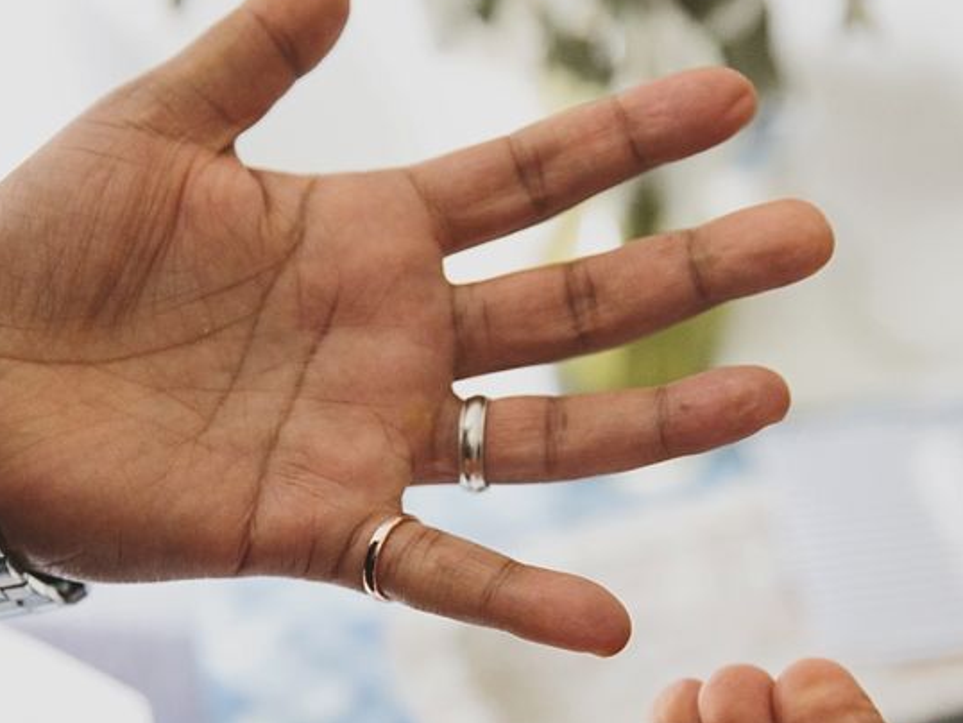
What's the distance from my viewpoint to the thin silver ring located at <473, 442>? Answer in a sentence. From the look of it, the thin silver ring located at <473, 442> is 0.460 m from the camera.
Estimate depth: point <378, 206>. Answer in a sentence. The z-distance from the camera to point <378, 206> is 0.472 m.
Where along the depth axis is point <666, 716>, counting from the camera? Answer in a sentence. Seen from the camera, point <666, 716> lies at a depth of 0.433 m.
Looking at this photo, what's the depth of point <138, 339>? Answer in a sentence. In camera coordinates, point <138, 339> has a depth of 0.462 m.
